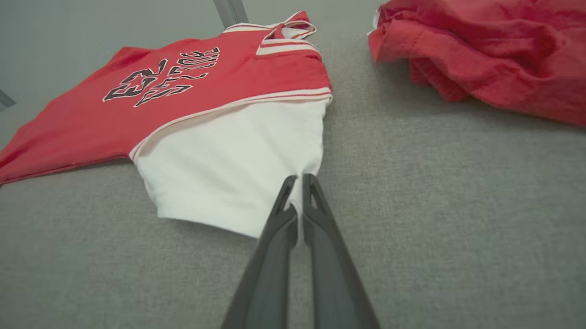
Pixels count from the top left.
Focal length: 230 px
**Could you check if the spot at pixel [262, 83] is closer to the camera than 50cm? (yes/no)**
yes

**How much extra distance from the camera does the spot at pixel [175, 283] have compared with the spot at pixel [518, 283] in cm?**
3.1cm

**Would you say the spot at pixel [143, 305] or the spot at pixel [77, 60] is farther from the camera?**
the spot at pixel [77, 60]

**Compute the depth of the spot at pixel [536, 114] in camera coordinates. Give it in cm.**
13.6cm

